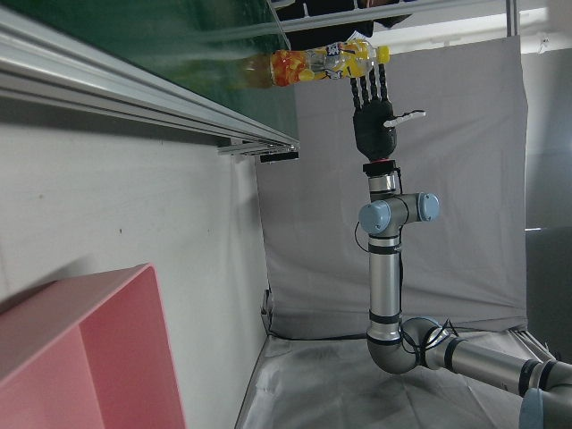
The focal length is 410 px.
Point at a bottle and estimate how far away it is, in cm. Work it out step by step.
Pixel: (352, 58)
Edges: (327, 46), (332, 78)
Size in the image = sqrt((332 - 327)^2 + (78 - 46)^2) = 32 px
Actual size ≈ 6.7 cm
Distance = focal length * actual size / size in the image = 410 * 6.7 / 32 = 85.8 cm
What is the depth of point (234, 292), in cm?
111.2
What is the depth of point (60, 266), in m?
0.45
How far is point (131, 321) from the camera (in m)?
0.46
